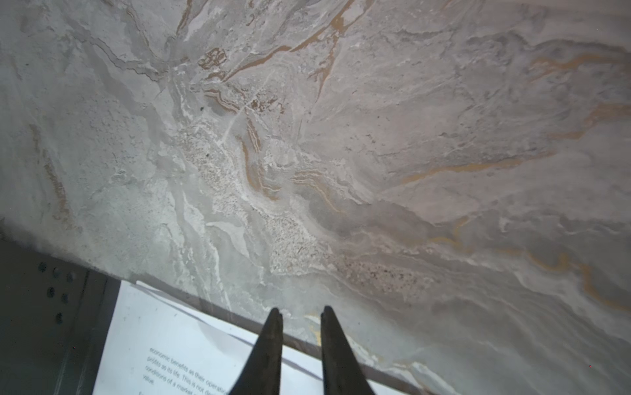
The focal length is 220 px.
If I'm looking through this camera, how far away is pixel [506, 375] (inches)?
Close to 3.9in.

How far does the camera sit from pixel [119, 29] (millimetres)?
It's 203mm away.

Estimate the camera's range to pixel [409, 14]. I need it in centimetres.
That's 13.3cm.

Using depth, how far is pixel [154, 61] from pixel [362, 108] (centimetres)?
Roughly 17.7cm.

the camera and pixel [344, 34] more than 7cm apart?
Yep

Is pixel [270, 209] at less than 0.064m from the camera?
Nope

